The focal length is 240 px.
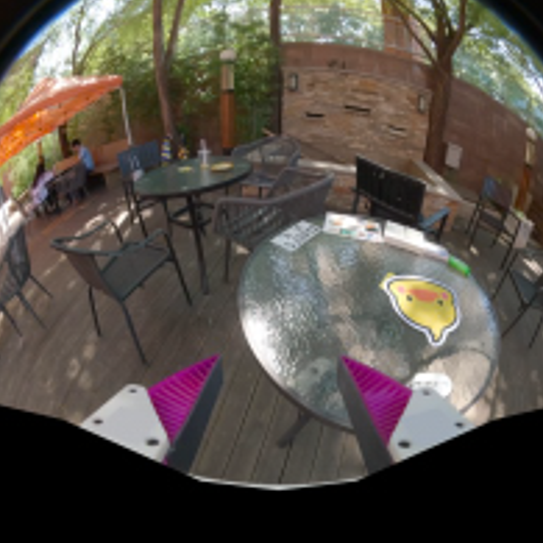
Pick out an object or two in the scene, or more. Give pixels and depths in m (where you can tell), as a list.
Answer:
- orange canopy (57, 107)
- round glass table (329, 335)
- black monitor (391, 193): 1.178 m

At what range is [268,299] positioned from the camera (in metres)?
0.568

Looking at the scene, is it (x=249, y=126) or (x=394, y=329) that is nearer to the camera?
(x=394, y=329)

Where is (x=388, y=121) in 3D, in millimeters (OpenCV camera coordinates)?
(1960, -2549, 3179)

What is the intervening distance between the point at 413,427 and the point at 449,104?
5.040 meters

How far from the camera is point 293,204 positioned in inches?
41.33

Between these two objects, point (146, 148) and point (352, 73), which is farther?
point (352, 73)

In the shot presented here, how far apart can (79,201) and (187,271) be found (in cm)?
338.7

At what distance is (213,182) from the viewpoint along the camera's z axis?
123.2 centimetres

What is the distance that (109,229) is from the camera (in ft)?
7.600

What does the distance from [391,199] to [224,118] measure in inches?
116.31

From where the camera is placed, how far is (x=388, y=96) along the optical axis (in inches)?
113.24

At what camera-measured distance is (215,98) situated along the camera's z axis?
10.544 feet

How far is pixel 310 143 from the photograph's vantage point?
12.667 ft

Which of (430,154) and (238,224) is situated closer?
(238,224)

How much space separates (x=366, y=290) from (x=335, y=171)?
2163mm

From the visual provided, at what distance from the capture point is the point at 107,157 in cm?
345.0

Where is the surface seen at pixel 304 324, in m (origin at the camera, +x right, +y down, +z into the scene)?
(0.071, 0.113, 0.512)
